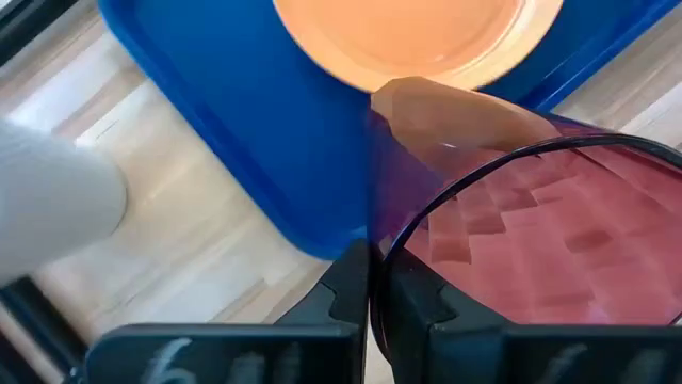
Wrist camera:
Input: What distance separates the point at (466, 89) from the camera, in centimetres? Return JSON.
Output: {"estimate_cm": 28.0}
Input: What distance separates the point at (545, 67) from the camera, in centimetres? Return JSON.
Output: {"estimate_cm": 31.6}
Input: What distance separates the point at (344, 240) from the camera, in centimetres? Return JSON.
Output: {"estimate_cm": 31.2}
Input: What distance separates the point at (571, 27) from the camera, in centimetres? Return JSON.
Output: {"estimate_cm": 31.5}
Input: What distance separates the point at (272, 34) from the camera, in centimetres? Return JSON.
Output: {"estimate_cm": 31.8}
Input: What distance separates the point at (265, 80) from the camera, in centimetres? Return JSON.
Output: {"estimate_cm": 31.9}
